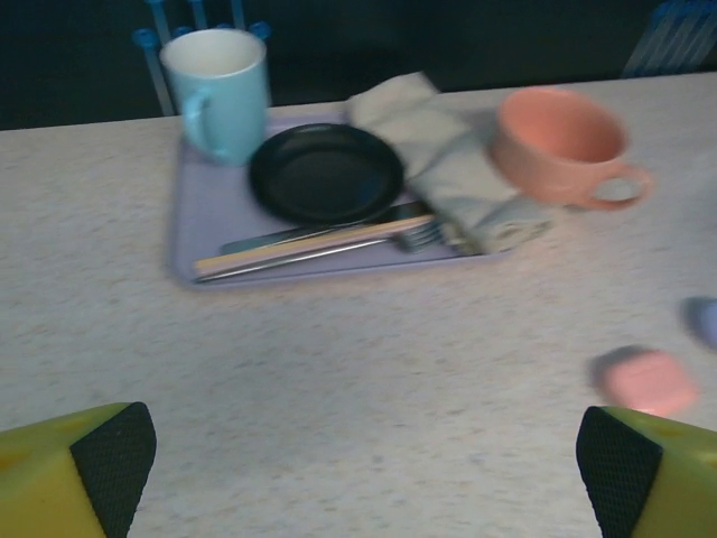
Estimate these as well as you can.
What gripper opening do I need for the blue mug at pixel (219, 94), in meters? 0.080
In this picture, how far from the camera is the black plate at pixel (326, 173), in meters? 0.422
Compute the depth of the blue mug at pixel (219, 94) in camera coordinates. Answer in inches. 14.3
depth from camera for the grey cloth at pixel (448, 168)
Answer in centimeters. 40.7
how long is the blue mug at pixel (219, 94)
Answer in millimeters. 116
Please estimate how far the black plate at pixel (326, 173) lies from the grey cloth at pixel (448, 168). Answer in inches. 4.6
